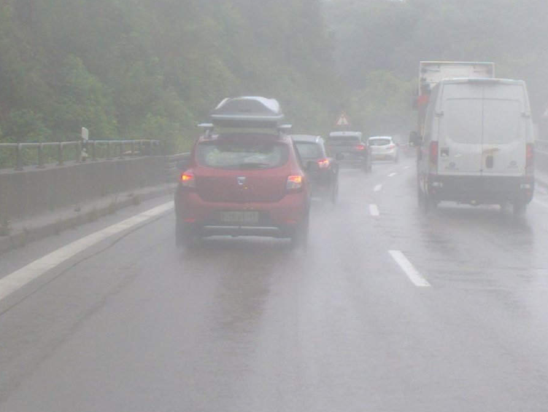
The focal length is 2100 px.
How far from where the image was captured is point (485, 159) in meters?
38.0

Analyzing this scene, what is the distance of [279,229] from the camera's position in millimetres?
25980

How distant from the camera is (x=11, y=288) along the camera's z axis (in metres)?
19.8

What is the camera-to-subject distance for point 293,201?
2595cm

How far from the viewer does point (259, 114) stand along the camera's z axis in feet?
85.5

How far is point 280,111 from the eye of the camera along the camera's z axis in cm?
2607

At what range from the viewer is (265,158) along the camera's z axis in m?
26.1

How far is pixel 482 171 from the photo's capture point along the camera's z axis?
125 feet

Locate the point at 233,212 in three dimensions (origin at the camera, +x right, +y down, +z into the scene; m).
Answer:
(-0.50, 0.08, 25.84)

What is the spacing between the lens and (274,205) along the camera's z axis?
25857 millimetres
